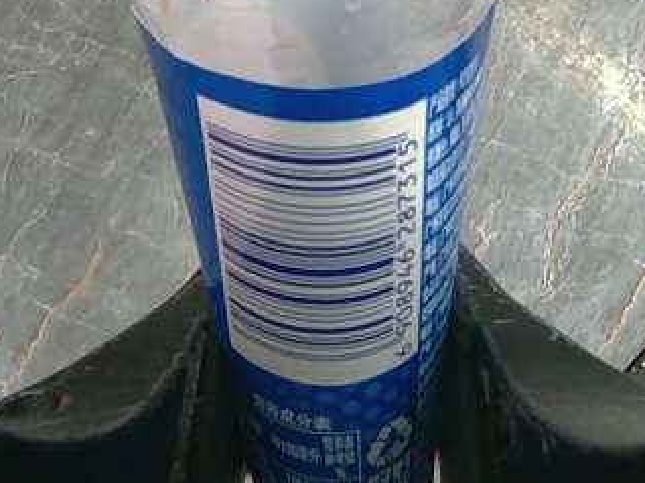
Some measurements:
- Estimate the real-world distance between the point at (43, 366) and the point at (520, 277). Tell me briefly.
- The straight-line distance between the point at (43, 366) and the point at (520, 277) is 7.3 inches.
- How far is the point at (520, 277) from me, looking through this camera? Tell me briefly.
- From the viewpoint of this photo, the point at (520, 277) is 11.9 inches away.
- Range to the point at (556, 165)? Tell me briefly.
- The estimated depth of the point at (556, 165) from the camera is 11.6 inches.
- Quick one: depth of the point at (43, 366)? Tell me briefly.
- In this image, the depth of the point at (43, 366) is roughly 12.3 inches.
- So how far away from us is the point at (589, 258) in this picture? Tell me briefly.
- The point at (589, 258) has a depth from the camera of 11.8 inches.
- Camera distance of the point at (33, 86)? Tell me briefly.
- The estimated depth of the point at (33, 86) from the camera is 11.6 inches.
